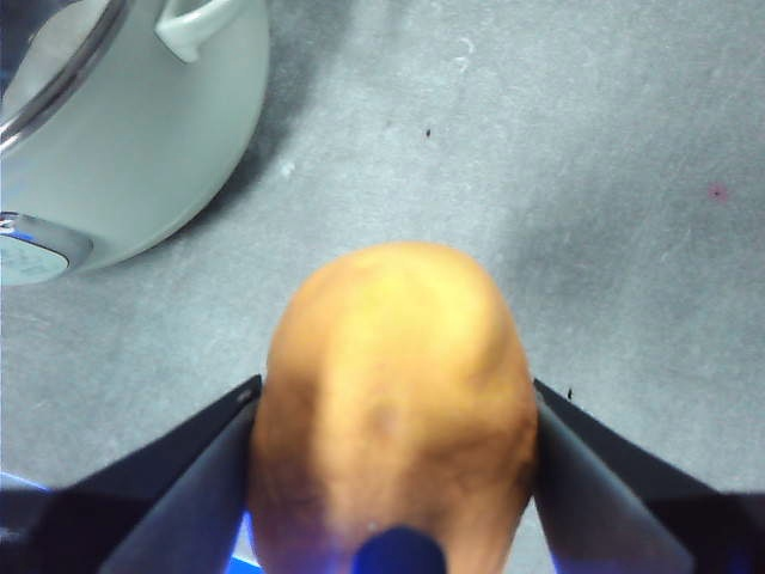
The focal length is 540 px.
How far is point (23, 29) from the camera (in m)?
0.301
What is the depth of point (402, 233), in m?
0.310
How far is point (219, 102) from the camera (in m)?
0.263
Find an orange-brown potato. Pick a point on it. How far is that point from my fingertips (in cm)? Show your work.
Where the fingertips would meet: at (391, 389), depth: about 13.4 cm
Orange-brown potato: at (395, 347), depth: about 9.1 cm
Forward = object depth - fingertip depth = 9.1 - 13.4 = -4.3 cm
Right of the fingertips: about 0.1 cm
Down from the fingertips: about -1.5 cm
Distance = sqrt(forward^2 + right^2 + down^2) = sqrt((-4.3)^2 + 0.1^2 + (-1.5)^2) = 4.6 cm
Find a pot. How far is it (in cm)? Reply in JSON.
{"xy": [145, 144], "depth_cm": 23.8}
